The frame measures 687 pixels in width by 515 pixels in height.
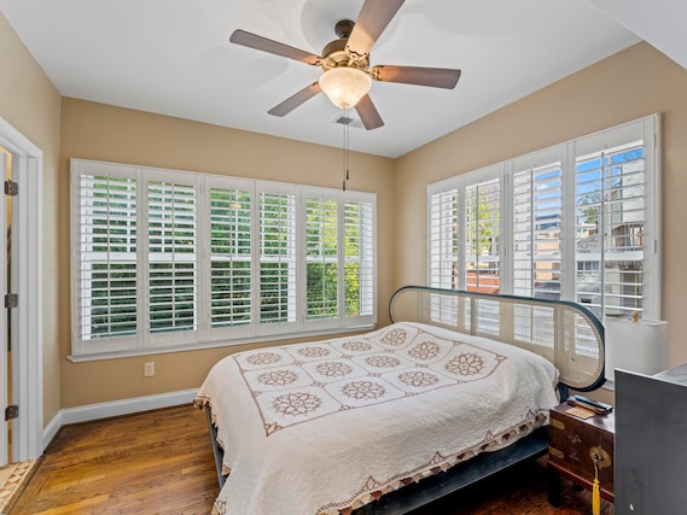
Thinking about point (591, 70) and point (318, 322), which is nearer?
point (591, 70)

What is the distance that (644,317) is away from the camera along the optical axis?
7.06 feet

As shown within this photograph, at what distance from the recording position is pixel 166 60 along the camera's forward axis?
237 cm

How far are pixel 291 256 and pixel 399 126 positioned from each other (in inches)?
68.8

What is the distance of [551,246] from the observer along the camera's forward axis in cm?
264

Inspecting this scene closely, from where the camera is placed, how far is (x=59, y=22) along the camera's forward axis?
1994 millimetres

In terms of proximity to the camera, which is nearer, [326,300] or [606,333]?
[606,333]

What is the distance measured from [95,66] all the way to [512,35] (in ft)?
9.23

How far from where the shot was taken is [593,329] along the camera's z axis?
220 cm

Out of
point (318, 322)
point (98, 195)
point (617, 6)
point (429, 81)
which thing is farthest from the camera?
point (318, 322)

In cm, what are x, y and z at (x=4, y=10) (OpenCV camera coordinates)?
(-188, -137, 188)

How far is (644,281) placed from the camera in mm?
2132

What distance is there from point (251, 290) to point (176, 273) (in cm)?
73

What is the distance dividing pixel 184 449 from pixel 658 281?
3335 mm

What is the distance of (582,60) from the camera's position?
7.71 feet

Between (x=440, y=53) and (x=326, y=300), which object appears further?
(x=326, y=300)

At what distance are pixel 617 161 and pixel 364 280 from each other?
2.65 metres

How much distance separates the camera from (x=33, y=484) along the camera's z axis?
2.10 m

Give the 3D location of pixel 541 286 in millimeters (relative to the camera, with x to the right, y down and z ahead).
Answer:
(1553, 229, 2712)

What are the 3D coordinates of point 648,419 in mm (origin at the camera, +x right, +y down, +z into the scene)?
(849, 451, 964)

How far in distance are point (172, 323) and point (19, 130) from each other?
5.94ft

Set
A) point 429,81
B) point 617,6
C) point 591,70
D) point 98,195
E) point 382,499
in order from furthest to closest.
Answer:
point 98,195
point 591,70
point 429,81
point 382,499
point 617,6

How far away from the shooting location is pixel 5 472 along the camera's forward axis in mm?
2218
